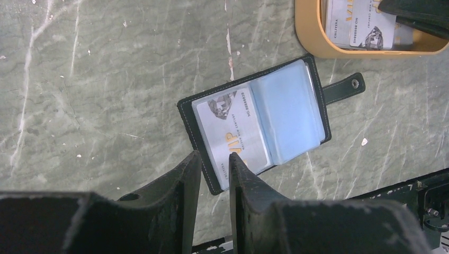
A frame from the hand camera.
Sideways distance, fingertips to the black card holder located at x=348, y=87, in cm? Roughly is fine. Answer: About 16 cm to the right.
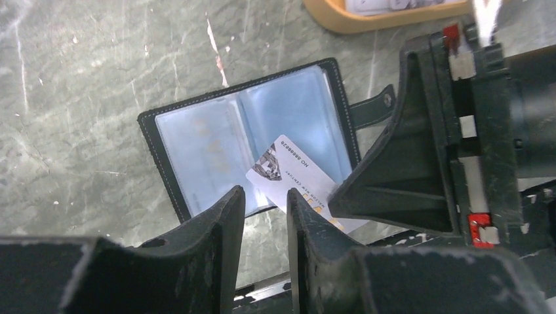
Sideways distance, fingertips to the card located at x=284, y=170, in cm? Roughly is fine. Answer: About 1 cm to the right.
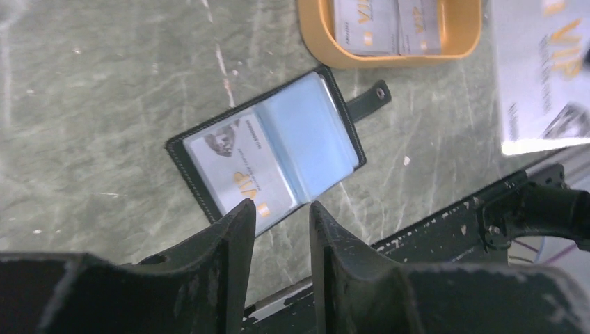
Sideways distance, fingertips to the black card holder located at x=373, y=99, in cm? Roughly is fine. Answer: About 8 cm to the right.
